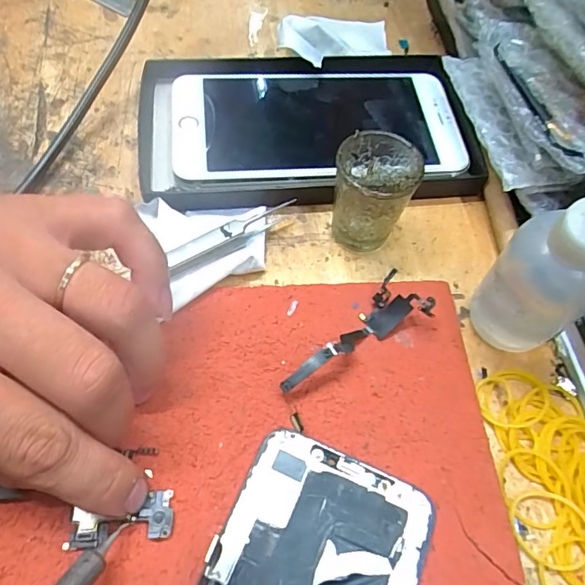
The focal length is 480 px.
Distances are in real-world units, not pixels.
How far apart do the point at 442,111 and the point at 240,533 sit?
231 mm

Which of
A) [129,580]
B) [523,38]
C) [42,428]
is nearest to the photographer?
[42,428]

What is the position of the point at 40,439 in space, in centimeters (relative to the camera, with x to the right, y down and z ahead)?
(-7.2, 4.2, 13.8)

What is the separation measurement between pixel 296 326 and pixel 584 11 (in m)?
0.17

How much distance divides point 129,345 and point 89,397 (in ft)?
0.08

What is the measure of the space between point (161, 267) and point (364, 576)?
0.13 meters

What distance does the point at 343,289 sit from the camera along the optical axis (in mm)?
221

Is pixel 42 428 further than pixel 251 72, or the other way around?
pixel 251 72

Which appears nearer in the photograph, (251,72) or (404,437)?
(404,437)

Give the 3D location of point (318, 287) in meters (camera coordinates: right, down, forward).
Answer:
(0.012, -0.002, 0.222)

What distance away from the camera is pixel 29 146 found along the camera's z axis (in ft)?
0.85

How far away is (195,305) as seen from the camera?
0.21 metres

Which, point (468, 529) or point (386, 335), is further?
point (386, 335)

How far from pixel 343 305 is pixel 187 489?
0.10m

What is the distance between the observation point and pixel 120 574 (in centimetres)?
16.4

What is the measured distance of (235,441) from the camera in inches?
7.38

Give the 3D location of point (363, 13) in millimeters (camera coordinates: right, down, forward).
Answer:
(47, -186, 322)

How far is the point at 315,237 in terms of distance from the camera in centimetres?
24.0

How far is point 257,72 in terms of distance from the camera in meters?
0.27

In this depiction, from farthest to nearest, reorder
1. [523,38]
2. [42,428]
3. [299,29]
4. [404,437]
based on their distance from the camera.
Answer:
[299,29] > [523,38] > [404,437] > [42,428]

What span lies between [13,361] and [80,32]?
0.827 ft

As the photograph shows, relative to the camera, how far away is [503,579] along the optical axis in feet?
0.56

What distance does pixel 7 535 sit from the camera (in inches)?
6.58
